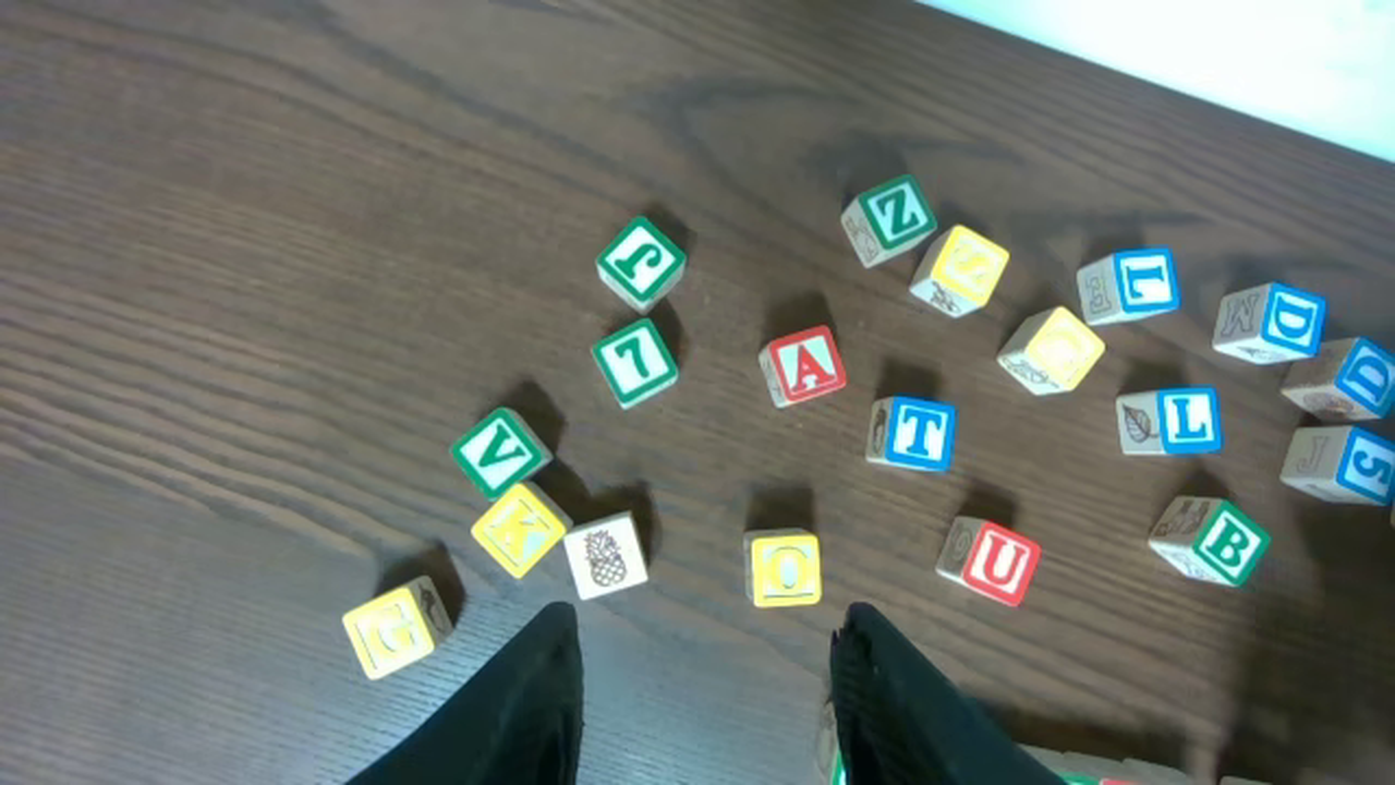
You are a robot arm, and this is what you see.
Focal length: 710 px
### in the frame, does the yellow cube at [519, 526] sit left or right of the yellow-faced cube at [781, 568]?
left

### Is the yellow cube at [519, 526] narrow enough to go between the gripper's fingers at their full opening of 2 centimetres?
no

### Considering the gripper fingers open to 4 centimetres, is the pineapple-picture cube at [607, 570] narrow enough to fit between them?
yes

### Considering the gripper fingers open to 1.5 centimetres, is the yellow-faced cube at [781, 568] narrow enough to fit between them?
no

